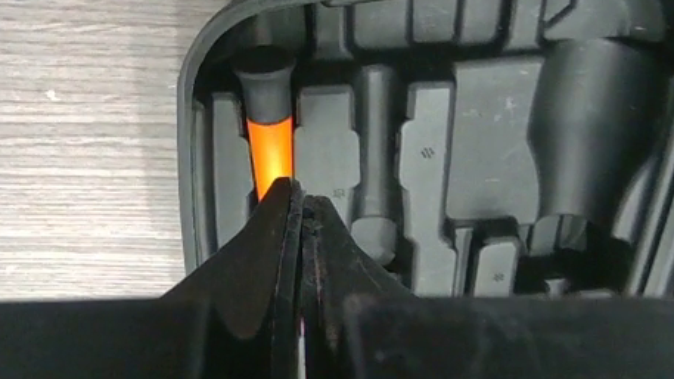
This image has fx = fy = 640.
[request] L/R offset to the screwdriver from the tips, in mm? No need to be exact.
[reply] 9 millimetres to the left
[request] the case at <589, 133> less than 70 millimetres from the end effector fingertips
(A) No
(B) Yes
[reply] (A) No
[request] Question for the scene: gripper goes 70 millimetres ahead in its facing direction — is the screwdriver still beyond it?
(A) Yes
(B) No
[reply] (B) No
